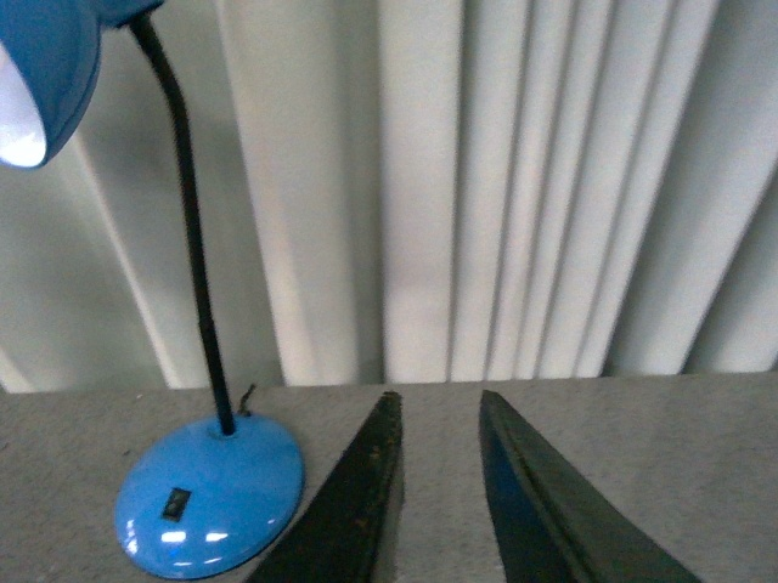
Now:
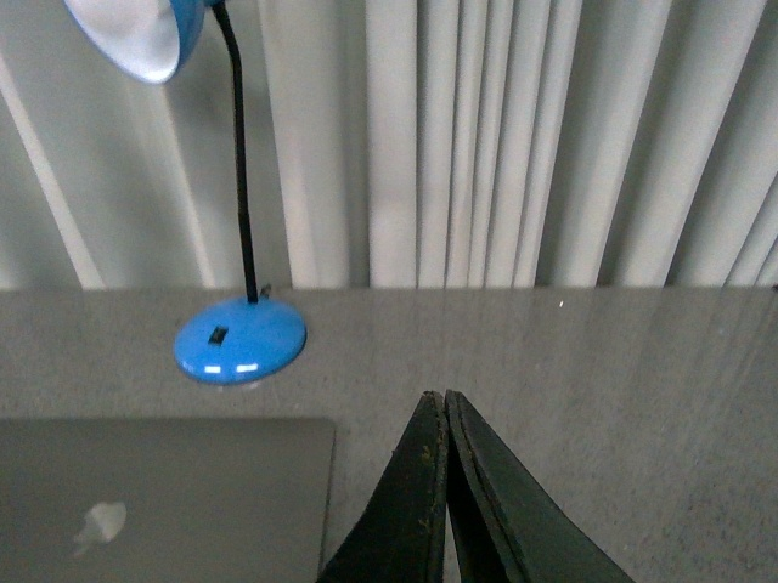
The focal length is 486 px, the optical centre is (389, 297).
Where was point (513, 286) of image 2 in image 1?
[574, 376]
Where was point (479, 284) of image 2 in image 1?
[530, 375]
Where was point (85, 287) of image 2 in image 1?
[6, 392]
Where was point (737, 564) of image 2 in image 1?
out of view
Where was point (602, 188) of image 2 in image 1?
[706, 257]
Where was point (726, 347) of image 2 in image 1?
out of view
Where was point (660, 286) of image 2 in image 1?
[765, 370]
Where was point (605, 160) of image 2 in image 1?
[717, 222]
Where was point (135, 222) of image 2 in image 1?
[69, 306]
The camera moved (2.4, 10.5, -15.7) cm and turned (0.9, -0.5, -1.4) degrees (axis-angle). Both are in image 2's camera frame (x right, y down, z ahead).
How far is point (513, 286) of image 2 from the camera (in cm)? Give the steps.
In image 1: (574, 376)
Lens distortion: small
Corrected for the turn = (574, 376) rotated by (-0.9, 0.5, 1.4) degrees = (577, 389)
Parallax in y = 389 - 286 = 103 px
Pixels from centre = 389 - 297 = 92 px
Depth = (focal length · move down - pixels from centre · move ahead) / parallax = (486 · 10.5 - 92 · (-15.7)) / 103 = (5103 - (-1444.4)) / 103 = 6547.4 / 103 = 63.6 cm
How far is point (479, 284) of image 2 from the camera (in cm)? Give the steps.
In image 1: (530, 375)
Lens distortion: small
Corrected for the turn = (530, 375) rotated by (-0.9, 0.5, 1.4) degrees = (533, 387)
Parallax in y = 387 - 284 = 103 px
Pixels from centre = 387 - 297 = 90 px
Depth = (focal length · move down - pixels from centre · move ahead) / parallax = (486 · 10.5 - 90 · (-15.7)) / 103 = (5103 - (-1413)) / 103 = 6516 / 103 = 63.3 cm
